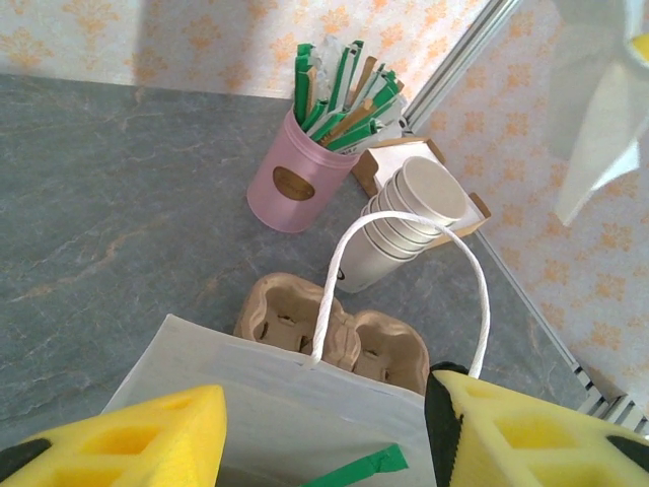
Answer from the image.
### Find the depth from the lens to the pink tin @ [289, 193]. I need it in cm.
50 cm

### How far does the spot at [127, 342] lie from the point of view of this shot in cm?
39 cm

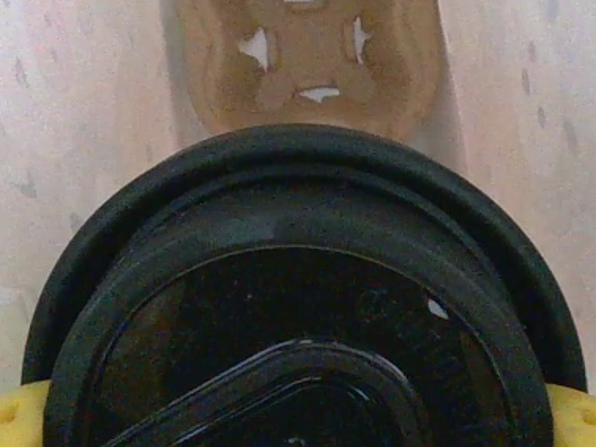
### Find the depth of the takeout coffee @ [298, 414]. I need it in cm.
8 cm

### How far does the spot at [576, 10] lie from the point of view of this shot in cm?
24 cm

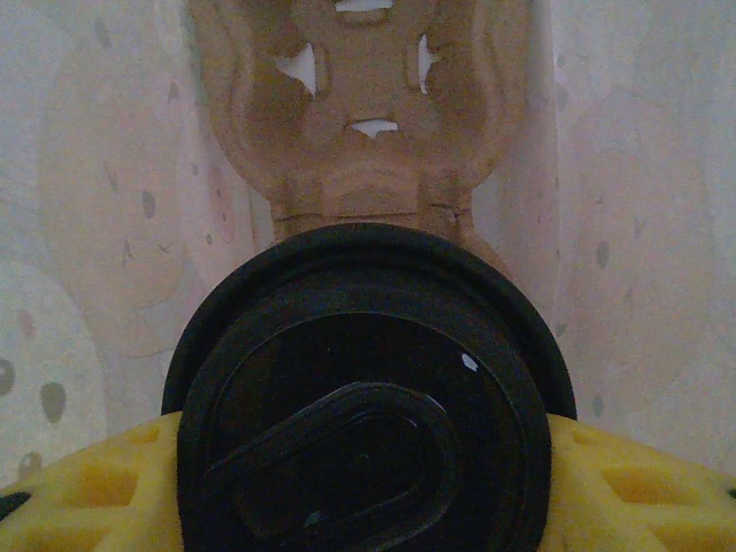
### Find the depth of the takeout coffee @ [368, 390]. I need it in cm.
8 cm

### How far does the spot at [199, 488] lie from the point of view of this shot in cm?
7 cm

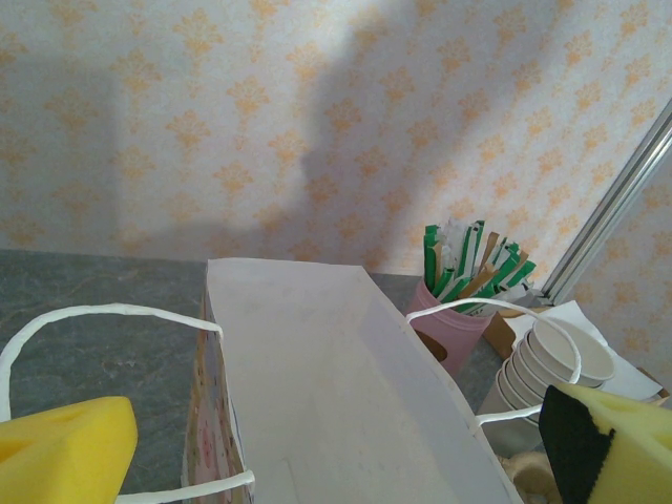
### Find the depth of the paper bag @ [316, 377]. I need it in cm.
37 cm

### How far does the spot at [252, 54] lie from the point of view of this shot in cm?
54 cm

